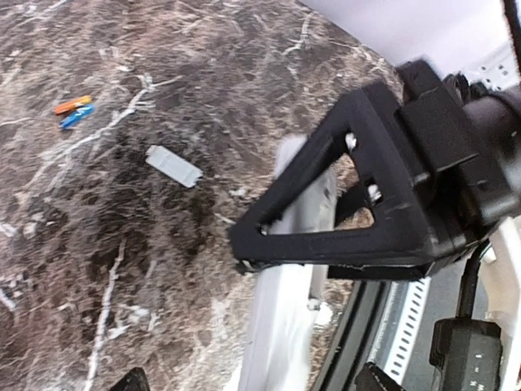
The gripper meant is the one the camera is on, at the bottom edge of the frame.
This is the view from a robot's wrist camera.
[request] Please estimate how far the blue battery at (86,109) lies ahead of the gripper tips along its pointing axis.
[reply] 10.3 inches.
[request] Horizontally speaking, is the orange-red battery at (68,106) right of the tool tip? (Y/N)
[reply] N.
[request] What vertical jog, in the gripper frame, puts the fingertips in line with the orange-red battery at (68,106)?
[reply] Up: 3.3 inches.
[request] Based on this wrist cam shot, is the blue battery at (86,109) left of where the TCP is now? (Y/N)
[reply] Y.
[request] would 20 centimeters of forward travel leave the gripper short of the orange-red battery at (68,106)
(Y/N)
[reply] Y.
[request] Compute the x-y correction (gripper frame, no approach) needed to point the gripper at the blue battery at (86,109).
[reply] Left: 7.2 inches; up: 3.0 inches.
